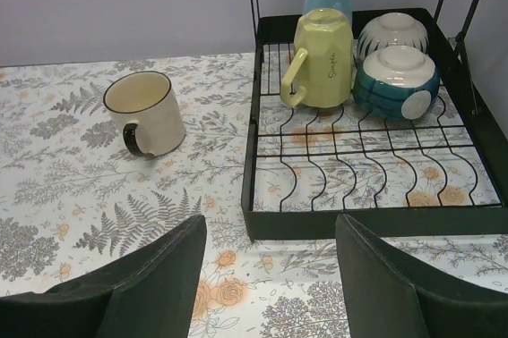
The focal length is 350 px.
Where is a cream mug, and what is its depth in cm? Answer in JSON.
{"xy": [135, 89], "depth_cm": 48.2}
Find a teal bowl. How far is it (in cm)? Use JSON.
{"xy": [396, 84], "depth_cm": 44.3}
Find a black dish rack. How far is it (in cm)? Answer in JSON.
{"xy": [498, 216], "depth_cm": 33.8}
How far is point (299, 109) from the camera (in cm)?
52.3
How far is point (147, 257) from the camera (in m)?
0.096
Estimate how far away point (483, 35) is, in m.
0.551
